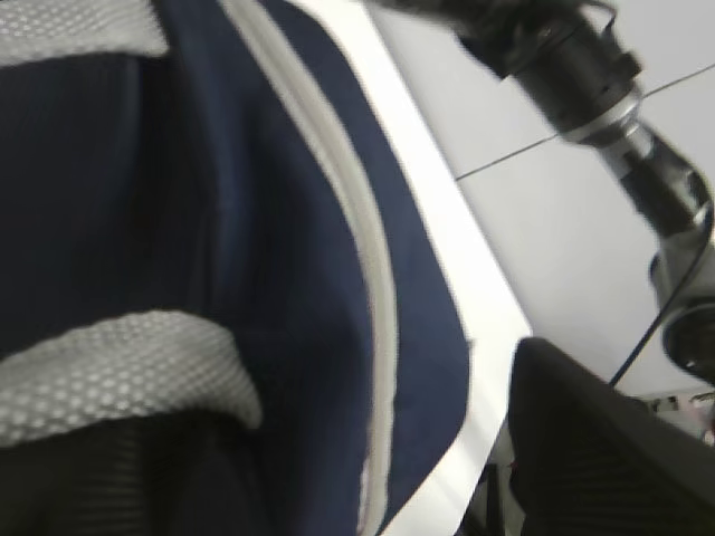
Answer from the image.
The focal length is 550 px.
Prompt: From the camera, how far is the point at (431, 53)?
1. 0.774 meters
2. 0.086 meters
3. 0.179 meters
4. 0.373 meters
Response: 1.

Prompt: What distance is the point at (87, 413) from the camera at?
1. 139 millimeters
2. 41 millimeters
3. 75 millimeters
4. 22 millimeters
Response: 3.

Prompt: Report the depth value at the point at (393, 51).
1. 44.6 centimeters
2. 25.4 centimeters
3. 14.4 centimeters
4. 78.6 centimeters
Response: 4.

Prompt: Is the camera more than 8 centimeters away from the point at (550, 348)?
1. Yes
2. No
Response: 1.

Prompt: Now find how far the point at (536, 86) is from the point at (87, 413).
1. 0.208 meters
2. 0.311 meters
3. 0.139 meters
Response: 2.

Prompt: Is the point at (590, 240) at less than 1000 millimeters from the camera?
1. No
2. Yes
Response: 2.

